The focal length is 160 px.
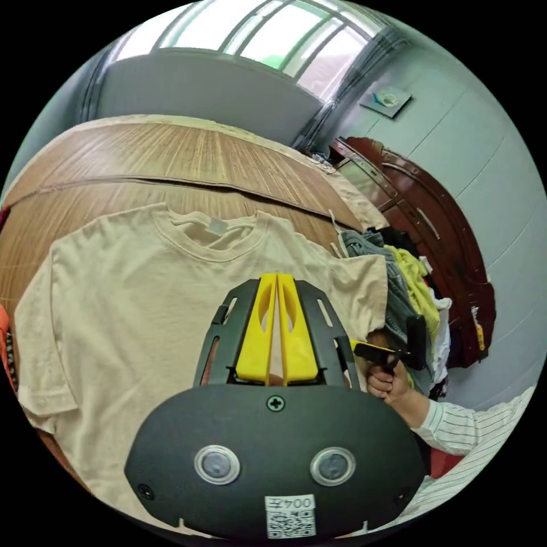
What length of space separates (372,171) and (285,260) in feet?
5.349

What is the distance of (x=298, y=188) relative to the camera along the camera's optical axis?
2.202 ft

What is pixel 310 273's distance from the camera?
1.300 feet

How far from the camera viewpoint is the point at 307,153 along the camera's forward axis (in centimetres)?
160.5

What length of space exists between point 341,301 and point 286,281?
33.9 cm

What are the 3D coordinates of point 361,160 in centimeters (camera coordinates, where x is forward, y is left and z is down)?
(129.6, -91.3, -125.7)

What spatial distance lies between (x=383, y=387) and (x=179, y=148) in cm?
94.9

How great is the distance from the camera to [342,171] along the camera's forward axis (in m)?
1.436

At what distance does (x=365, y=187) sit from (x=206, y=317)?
1.712 meters

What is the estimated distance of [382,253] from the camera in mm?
559

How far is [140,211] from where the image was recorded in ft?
0.765

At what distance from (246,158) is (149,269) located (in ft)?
2.248

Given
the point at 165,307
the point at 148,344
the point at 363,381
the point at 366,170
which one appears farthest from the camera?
the point at 366,170

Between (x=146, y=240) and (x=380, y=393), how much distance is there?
534 mm

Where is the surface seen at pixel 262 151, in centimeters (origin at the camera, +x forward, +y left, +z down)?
(80.3, 8.3, -78.2)

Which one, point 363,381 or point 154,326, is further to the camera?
point 363,381

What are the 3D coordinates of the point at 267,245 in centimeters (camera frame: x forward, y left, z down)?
(36.7, 1.9, -7.7)

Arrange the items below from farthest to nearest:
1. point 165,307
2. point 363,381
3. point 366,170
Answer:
point 366,170
point 363,381
point 165,307

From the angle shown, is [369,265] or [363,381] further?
[369,265]

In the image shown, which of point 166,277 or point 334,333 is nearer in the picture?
point 334,333

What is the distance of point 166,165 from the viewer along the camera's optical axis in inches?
13.53

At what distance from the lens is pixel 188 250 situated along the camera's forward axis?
259 millimetres

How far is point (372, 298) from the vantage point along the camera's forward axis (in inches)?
17.88
